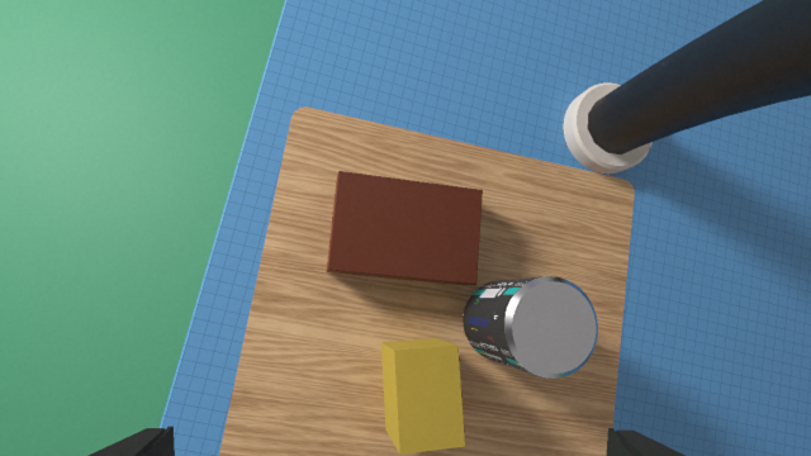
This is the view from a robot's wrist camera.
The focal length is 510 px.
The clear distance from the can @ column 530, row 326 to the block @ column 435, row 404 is 26mm.
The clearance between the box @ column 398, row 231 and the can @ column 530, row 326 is 10mm.
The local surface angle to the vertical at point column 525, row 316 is 90 degrees.
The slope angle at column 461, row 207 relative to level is 0 degrees.
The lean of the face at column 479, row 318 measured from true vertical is 0 degrees.
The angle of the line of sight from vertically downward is 13 degrees.
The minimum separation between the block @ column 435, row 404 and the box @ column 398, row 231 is 50mm.
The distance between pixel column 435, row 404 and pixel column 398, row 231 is 143mm.
